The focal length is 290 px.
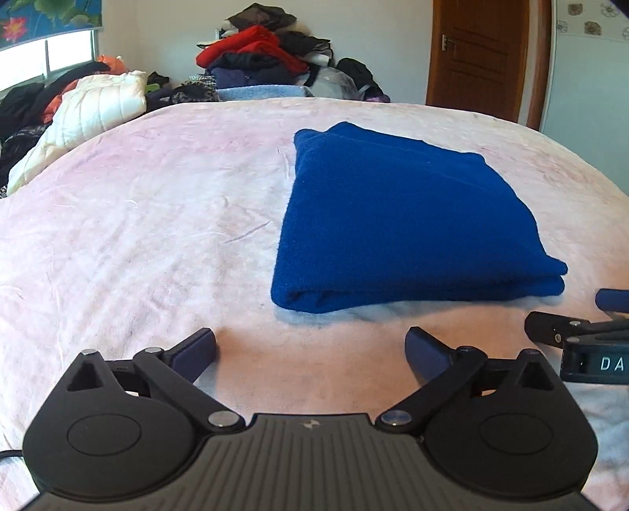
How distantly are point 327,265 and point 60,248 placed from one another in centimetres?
24.8

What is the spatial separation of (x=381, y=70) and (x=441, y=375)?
2.472m

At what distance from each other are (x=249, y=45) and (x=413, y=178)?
1.740 metres

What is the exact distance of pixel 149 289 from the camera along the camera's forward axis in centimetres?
17.1

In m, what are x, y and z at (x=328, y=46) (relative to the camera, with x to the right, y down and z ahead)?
(0.126, -1.627, 1.793)

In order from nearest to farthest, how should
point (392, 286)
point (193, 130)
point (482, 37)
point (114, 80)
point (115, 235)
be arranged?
point (392, 286) < point (115, 235) < point (193, 130) < point (114, 80) < point (482, 37)

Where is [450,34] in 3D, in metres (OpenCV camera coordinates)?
(1.094, -1.794, 1.600)

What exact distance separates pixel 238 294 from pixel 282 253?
3.7 centimetres

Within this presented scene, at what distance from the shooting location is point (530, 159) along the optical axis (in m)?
0.400

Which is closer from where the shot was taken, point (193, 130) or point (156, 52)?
point (193, 130)

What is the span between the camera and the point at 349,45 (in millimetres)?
1825

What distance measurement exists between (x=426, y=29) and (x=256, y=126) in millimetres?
2234

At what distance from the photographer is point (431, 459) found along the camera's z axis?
0.045 meters

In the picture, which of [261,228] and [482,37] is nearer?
[261,228]

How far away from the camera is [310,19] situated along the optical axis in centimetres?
171.7

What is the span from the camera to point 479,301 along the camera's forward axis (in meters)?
0.165

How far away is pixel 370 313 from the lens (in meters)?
0.163

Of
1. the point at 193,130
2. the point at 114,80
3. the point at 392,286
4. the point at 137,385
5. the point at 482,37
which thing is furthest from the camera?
the point at 482,37

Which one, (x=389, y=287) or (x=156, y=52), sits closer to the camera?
(x=389, y=287)

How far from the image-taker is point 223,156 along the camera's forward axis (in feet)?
1.137

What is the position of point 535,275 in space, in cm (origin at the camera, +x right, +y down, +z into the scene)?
(14.3, 0.9, 14.8)

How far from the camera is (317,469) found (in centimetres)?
4.5

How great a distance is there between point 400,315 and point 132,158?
0.430 metres
